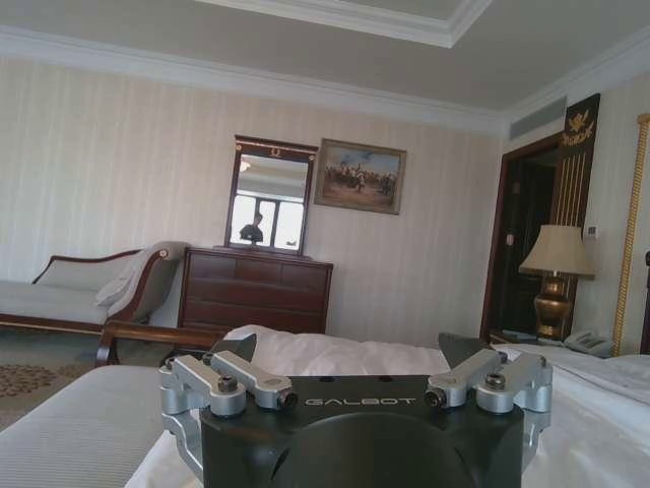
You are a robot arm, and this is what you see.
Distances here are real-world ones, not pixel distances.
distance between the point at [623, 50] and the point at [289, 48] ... 2.2 meters
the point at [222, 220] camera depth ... 3.6 meters
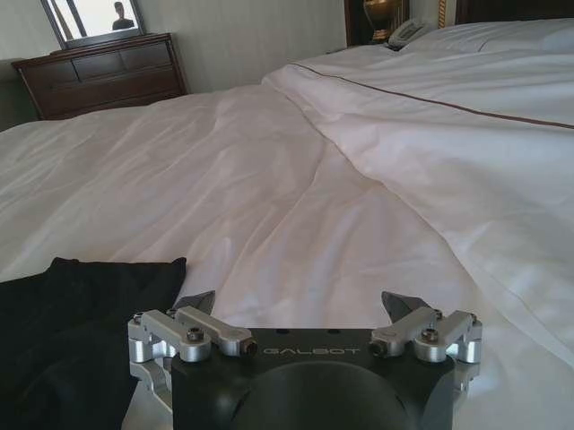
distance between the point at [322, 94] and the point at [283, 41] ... 2.7 meters
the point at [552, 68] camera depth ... 0.5 meters
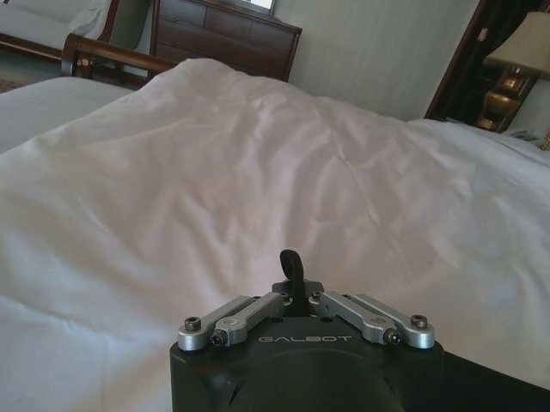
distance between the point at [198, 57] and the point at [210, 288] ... 2.8 meters
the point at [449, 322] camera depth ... 0.3 meters
